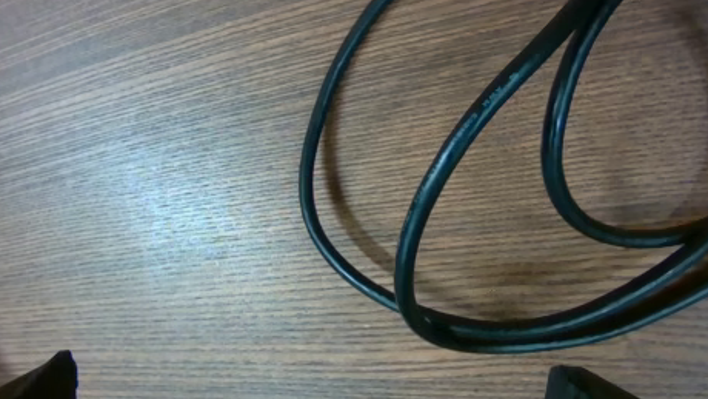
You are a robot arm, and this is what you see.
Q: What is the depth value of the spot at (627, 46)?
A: 0.169m
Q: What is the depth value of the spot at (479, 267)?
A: 0.181m
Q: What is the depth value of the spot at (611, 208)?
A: 0.169m
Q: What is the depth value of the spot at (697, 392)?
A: 0.161m
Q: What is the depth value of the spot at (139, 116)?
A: 0.225m
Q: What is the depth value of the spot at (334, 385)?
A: 0.195m
